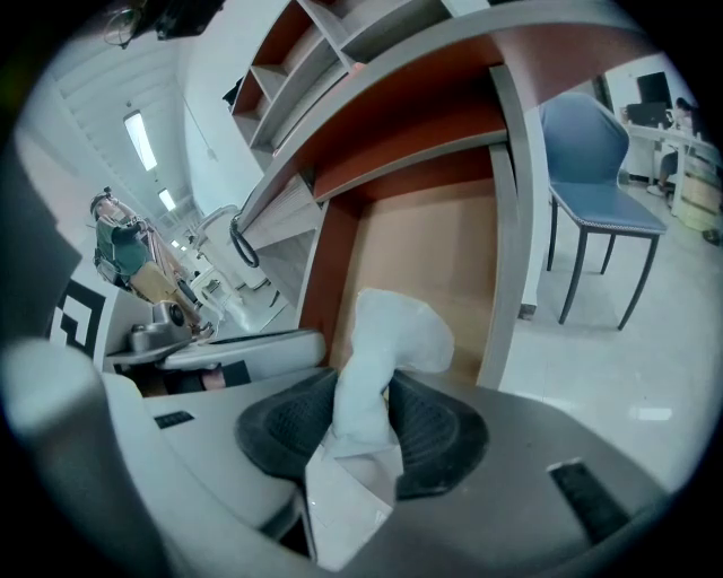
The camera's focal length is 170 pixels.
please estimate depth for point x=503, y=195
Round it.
8 cm
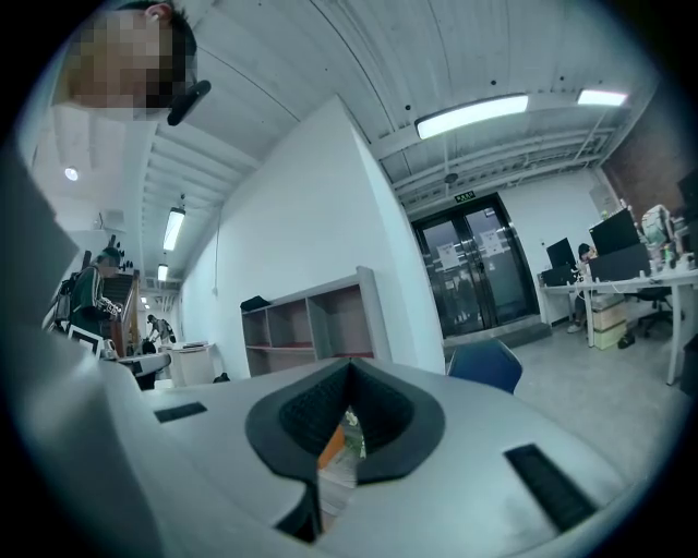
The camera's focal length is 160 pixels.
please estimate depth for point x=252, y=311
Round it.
93 cm
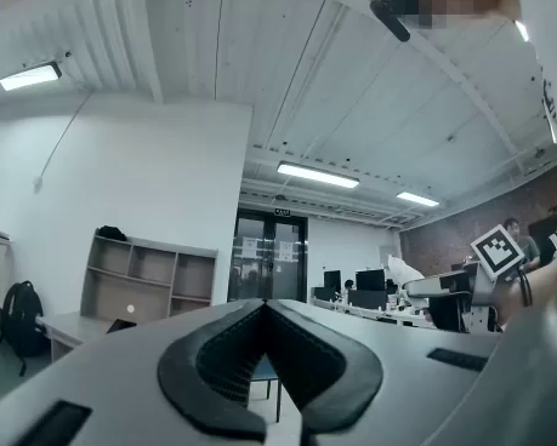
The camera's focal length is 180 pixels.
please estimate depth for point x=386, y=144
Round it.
241 cm
